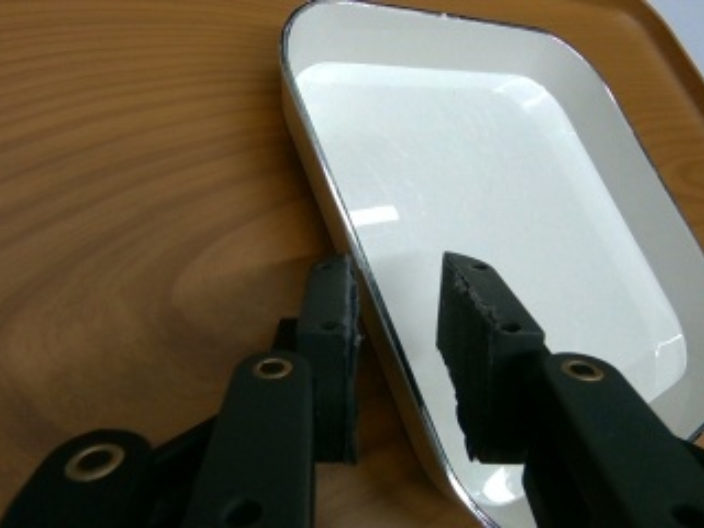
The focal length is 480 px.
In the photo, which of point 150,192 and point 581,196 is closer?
point 150,192

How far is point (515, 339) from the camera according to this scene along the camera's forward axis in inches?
2.86

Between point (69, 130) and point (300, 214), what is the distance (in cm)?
5.8

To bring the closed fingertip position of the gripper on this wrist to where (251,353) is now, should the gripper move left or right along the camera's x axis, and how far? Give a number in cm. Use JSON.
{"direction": "left", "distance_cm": 3.4}

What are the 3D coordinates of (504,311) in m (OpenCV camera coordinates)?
(0.025, 0.008, 0.078)

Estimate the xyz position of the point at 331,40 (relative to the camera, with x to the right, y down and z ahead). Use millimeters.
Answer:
(-6, -67, 143)

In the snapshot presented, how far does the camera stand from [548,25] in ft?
0.808

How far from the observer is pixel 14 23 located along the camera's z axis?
115mm

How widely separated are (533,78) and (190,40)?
140 millimetres

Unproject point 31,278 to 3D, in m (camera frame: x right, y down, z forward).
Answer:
(-0.064, 0.003, 0.096)

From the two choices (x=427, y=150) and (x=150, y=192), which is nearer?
(x=150, y=192)

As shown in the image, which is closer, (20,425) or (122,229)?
(20,425)

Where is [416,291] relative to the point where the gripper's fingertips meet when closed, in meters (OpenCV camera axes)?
(0.006, 0.000, 0.010)

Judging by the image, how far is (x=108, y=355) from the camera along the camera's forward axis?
9.7cm

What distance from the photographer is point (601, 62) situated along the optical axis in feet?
0.847

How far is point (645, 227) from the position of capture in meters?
0.188

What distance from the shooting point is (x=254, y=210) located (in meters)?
0.125

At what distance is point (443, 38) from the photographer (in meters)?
0.168

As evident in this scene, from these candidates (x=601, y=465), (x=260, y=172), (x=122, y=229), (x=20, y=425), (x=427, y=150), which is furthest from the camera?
(x=427, y=150)

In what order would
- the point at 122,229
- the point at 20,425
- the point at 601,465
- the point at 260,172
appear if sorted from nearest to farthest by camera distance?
1. the point at 601,465
2. the point at 20,425
3. the point at 122,229
4. the point at 260,172

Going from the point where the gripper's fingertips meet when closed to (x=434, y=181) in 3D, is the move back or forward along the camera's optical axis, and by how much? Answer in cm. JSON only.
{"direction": "forward", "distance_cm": 4.2}

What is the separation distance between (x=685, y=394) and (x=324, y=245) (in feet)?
0.445

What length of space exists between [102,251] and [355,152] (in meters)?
0.072

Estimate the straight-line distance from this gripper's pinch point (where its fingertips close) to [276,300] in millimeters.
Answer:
30

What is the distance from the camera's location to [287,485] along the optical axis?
0.050 metres

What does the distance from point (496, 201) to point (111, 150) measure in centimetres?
12.0

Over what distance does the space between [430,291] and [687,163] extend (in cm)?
21.7
